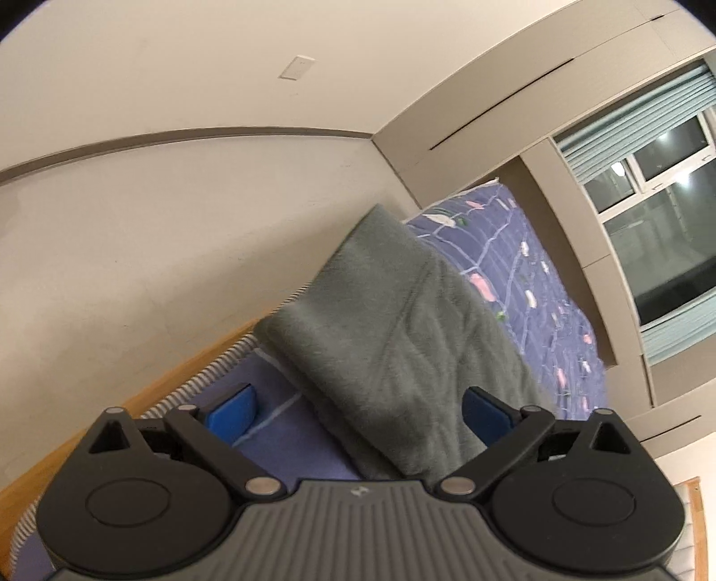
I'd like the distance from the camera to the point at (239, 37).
Close to 571 millimetres.
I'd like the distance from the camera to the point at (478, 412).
Close to 124 millimetres.
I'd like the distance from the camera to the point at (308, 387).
Close to 142 millimetres.
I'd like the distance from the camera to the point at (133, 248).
Close to 620 millimetres.
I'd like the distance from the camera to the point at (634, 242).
Close to 1831 millimetres.
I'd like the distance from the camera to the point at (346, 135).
Close to 1539 millimetres.
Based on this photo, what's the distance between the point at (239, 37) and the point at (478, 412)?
Close to 914 millimetres.
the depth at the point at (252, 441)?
I'd say 118 millimetres.
